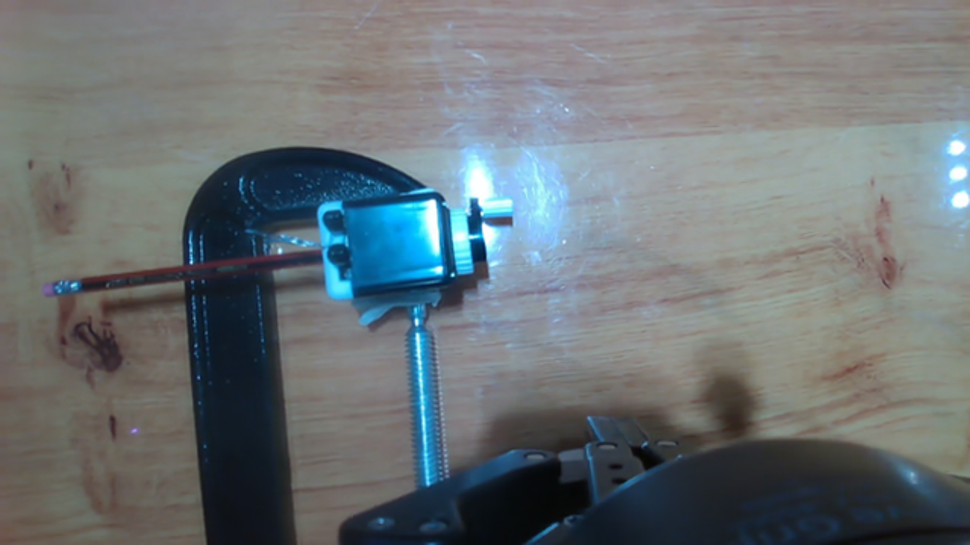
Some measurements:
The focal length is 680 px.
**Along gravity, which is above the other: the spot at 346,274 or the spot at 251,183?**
The spot at 346,274.

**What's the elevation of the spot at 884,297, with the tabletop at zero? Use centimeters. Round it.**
Roughly 0 centimetres.

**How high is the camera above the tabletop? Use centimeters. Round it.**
Roughly 39 centimetres.

